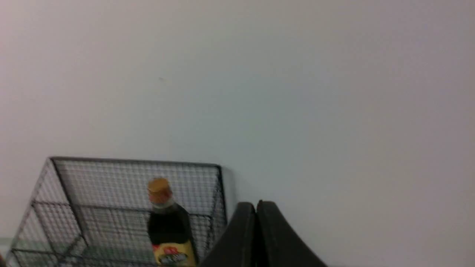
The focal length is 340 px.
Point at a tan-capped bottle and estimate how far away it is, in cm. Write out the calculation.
Pixel: (169, 226)
Edge pixels: (147, 228), (189, 219)
Size in pixels = sqrt((189 - 147)^2 + (228 - 219)^2) = 43 px
True size: about 6.6 cm
Depth = focal length * true size / size in pixels = 340 * 6.6 / 43 = 52.2 cm
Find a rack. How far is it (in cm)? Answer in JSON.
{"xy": [111, 185], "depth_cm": 70.2}
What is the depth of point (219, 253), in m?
0.082
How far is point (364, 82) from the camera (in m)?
0.512
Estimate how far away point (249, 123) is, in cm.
57.3
